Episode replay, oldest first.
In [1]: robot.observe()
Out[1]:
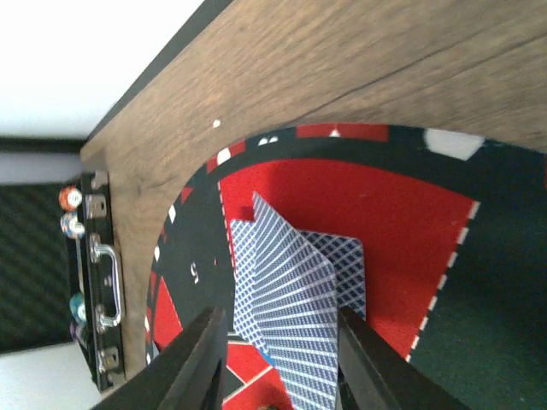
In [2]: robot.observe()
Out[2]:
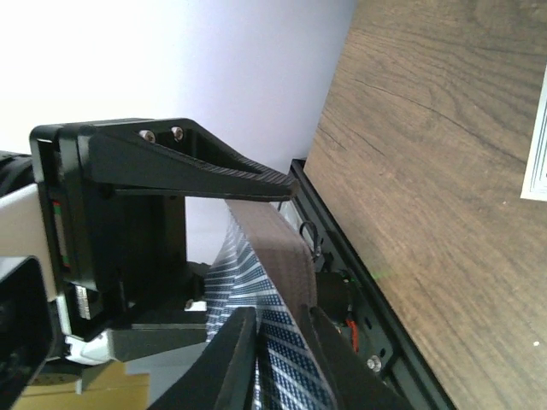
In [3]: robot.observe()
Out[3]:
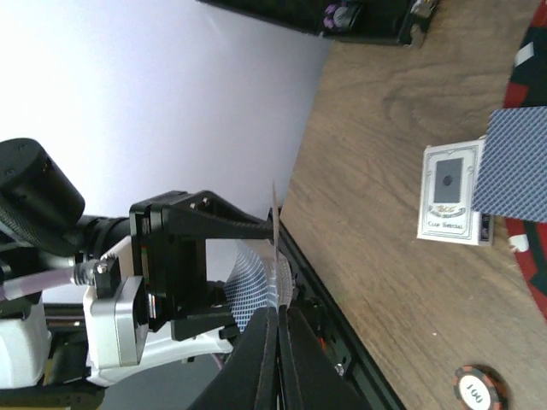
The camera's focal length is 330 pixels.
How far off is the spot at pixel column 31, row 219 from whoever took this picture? As far as I can tell, the spot at pixel column 31, row 219 is 0.230 m from the camera.
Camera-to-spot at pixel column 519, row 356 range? Relative to the camera, the spot at pixel column 519, row 356 sits at a depth of 0.251 m.
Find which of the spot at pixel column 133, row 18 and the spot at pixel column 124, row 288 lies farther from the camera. Of the two, the spot at pixel column 133, row 18 and the spot at pixel column 124, row 288, the farther is the spot at pixel column 133, row 18.
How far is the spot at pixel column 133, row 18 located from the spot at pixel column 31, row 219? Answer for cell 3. The straight-line distance between the spot at pixel column 133, row 18 and the spot at pixel column 31, row 219 is 0.427 m.
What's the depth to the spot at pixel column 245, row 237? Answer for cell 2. Relative to the camera, the spot at pixel column 245, row 237 sits at a depth of 0.098 m.
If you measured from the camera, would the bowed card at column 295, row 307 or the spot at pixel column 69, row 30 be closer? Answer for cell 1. Out of the bowed card at column 295, row 307 and the spot at pixel column 69, row 30, closest to the camera is the bowed card at column 295, row 307.
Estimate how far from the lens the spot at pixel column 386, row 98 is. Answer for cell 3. In camera coordinates, the spot at pixel column 386, row 98 has a depth of 0.425 m.
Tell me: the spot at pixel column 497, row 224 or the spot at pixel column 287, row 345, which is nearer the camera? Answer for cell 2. From the camera's viewpoint, the closer of the spot at pixel column 497, row 224 and the spot at pixel column 287, row 345 is the spot at pixel column 287, row 345.
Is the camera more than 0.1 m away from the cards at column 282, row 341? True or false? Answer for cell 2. False.
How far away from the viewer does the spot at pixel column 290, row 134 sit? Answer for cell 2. The distance between the camera and the spot at pixel column 290, row 134 comes out to 0.616 m.
